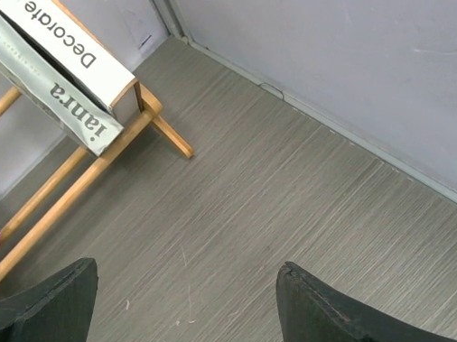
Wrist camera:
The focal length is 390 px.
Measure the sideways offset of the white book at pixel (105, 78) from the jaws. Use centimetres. 8.0 cm left
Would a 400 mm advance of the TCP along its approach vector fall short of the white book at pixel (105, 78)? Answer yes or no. no
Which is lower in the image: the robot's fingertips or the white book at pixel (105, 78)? the robot's fingertips
